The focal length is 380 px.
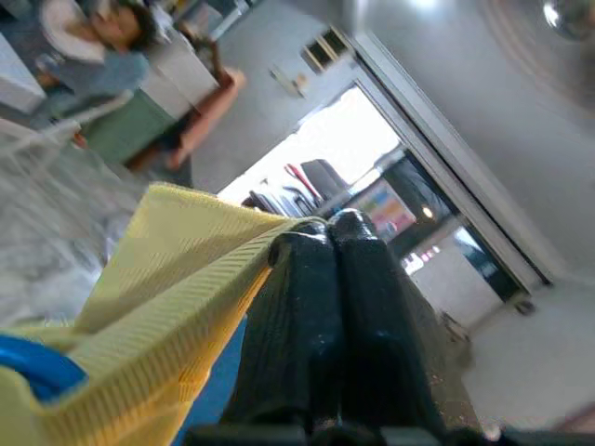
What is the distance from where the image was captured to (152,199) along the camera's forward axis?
0.13m

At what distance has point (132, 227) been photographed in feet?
0.43

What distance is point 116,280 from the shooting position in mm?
125

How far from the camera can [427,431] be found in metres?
0.06

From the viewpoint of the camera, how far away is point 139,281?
0.388ft

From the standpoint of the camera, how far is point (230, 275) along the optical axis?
91mm

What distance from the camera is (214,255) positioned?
0.11 m

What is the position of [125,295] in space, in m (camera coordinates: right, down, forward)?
(-0.055, 0.024, 0.119)

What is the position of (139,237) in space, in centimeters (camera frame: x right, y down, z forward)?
(-5.2, 0.6, 12.5)

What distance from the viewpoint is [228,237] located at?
4.10 inches

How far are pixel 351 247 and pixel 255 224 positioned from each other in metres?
0.04

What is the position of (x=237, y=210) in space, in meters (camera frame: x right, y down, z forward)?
(-0.018, -0.003, 0.113)

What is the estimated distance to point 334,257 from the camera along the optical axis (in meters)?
0.07
